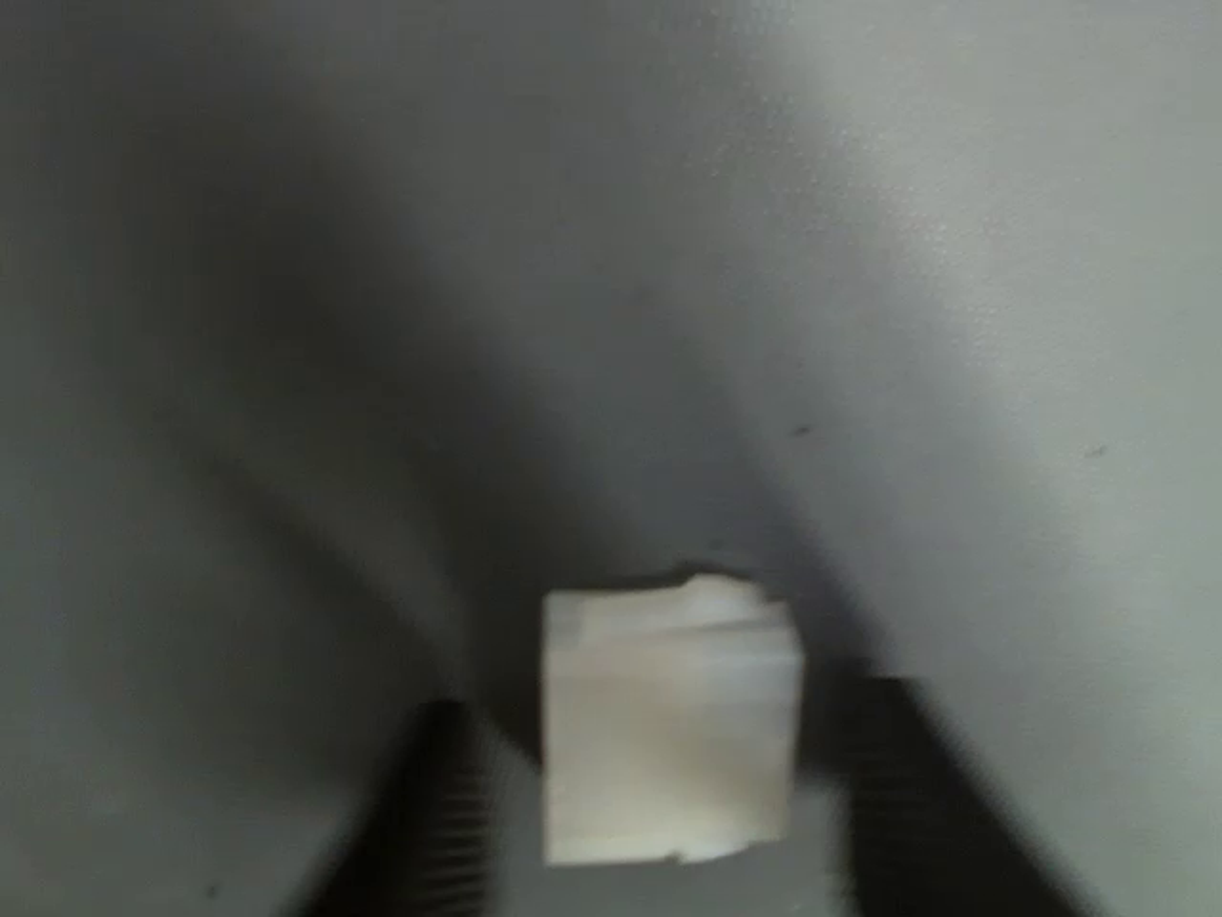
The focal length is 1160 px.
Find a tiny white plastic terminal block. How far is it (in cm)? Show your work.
Location: (669, 723)
Endpoints: (541, 719), (800, 719)
Size in the image = 800 - 541 = 259 px
Real size ≈ 2.5 cm
Depth = focal length · real size / size in the image = 1160 · 2.5 / 259 = 11.2 cm
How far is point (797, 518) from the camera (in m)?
0.11
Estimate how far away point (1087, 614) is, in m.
0.12
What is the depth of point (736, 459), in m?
0.11
